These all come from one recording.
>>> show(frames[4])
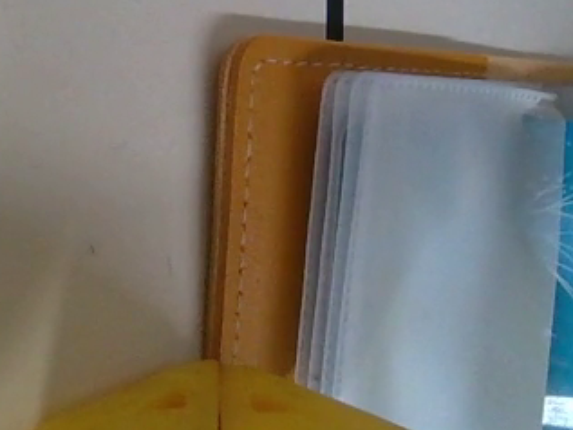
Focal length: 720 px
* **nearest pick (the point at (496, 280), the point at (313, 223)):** point at (313, 223)
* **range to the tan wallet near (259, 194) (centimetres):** 9.3
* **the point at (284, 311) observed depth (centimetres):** 9.9
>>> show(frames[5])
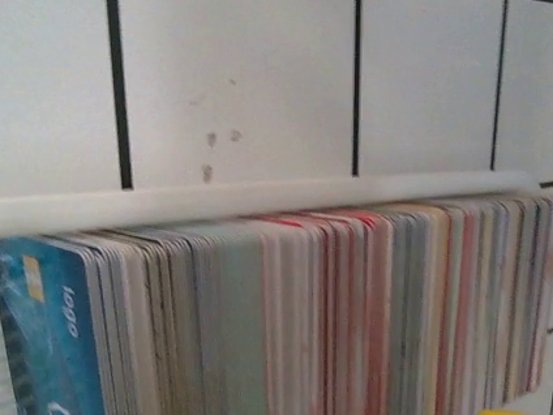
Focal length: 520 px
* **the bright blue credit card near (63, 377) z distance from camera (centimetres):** 11.5
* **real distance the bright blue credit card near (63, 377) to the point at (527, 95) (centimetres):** 27.5
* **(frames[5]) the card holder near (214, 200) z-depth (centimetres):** 13.5
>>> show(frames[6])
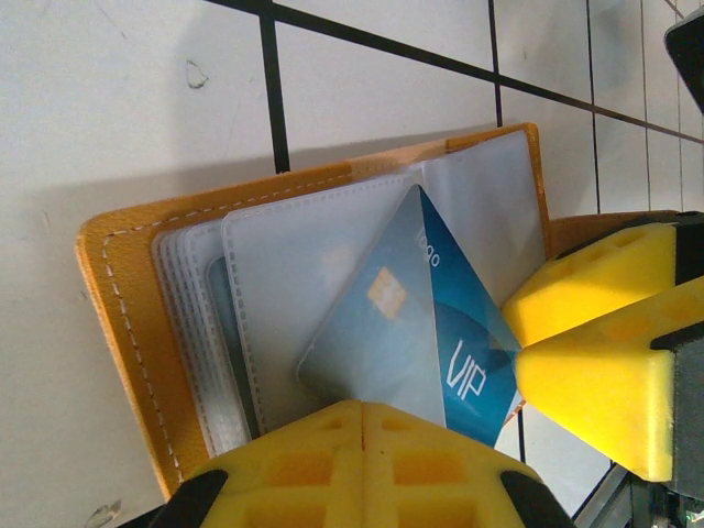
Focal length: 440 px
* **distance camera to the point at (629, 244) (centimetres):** 14.5
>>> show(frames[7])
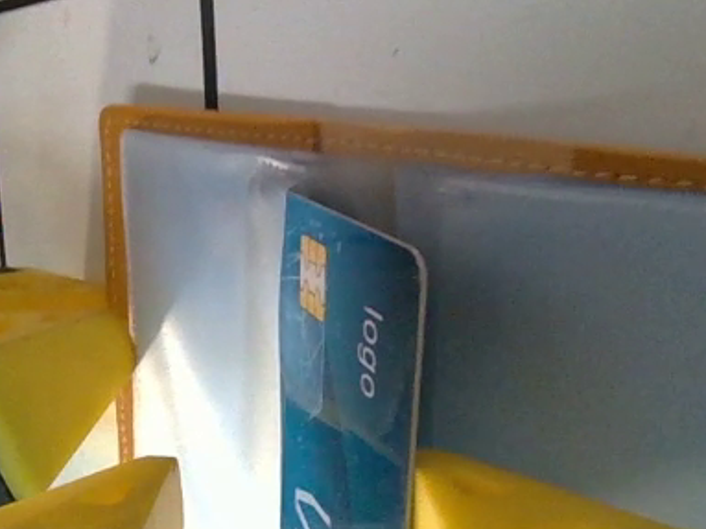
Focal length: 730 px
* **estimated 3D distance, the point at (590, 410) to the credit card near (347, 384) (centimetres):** 3.2
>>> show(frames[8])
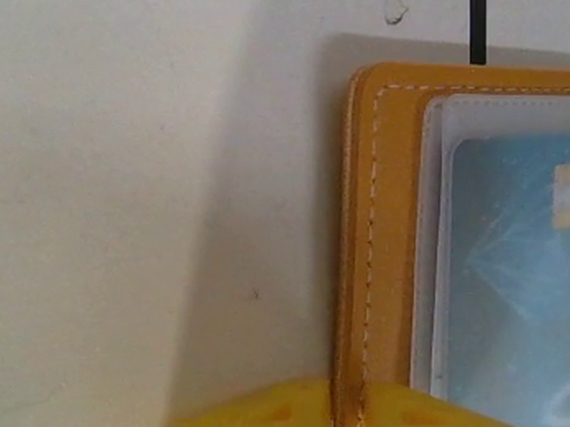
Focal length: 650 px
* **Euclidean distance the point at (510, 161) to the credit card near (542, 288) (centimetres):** 2.3
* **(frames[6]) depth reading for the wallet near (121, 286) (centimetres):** 7.1
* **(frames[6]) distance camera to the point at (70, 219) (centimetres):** 7.1
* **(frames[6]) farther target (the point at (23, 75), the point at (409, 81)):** point at (409, 81)
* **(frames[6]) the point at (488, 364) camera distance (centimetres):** 13.2
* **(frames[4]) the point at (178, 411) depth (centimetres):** 7.9
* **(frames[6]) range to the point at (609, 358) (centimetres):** 10.0
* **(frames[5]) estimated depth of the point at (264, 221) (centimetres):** 13.8
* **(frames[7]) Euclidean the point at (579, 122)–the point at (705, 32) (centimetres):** 1.8
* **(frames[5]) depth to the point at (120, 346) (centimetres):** 10.5
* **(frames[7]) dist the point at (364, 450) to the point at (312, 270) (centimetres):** 2.7
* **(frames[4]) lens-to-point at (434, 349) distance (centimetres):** 11.1
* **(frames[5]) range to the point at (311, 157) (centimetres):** 20.6
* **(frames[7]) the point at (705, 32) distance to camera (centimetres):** 8.7
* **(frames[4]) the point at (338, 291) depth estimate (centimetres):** 9.7
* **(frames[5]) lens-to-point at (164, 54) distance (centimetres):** 16.5
